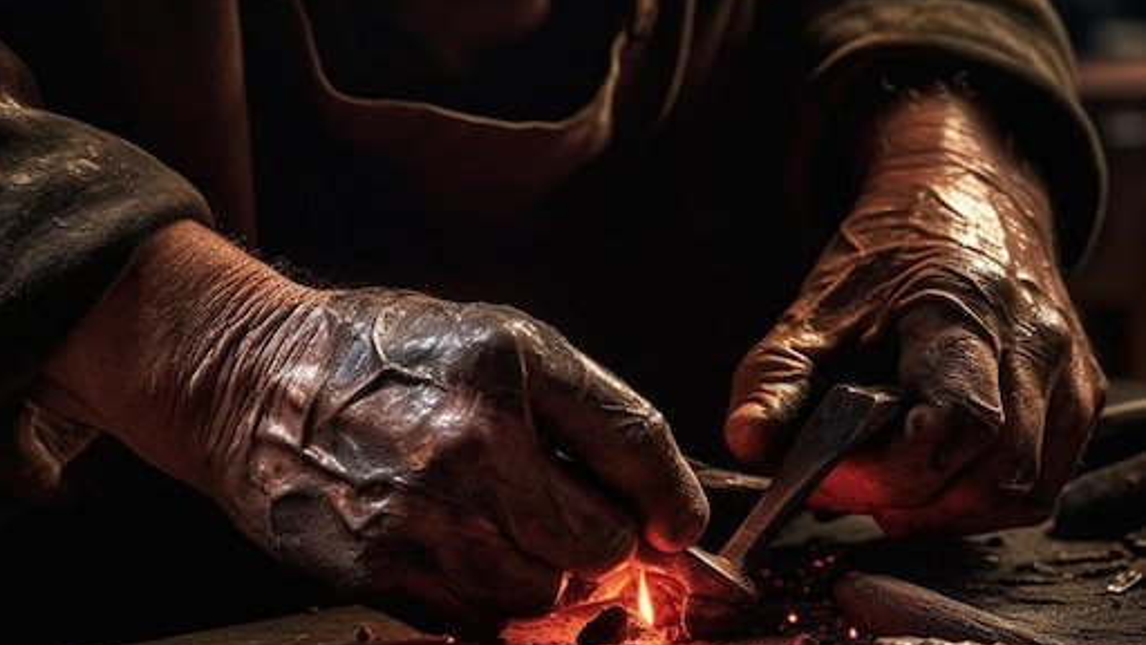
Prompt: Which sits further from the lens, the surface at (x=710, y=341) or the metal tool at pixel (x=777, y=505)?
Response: The surface at (x=710, y=341).

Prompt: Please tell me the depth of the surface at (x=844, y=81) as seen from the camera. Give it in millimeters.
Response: 882 millimeters.

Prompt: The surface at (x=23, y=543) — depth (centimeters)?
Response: 80.9 centimeters.

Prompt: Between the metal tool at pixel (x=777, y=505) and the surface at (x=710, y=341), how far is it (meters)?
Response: 0.202 meters.

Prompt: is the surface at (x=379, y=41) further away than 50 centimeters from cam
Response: Yes.

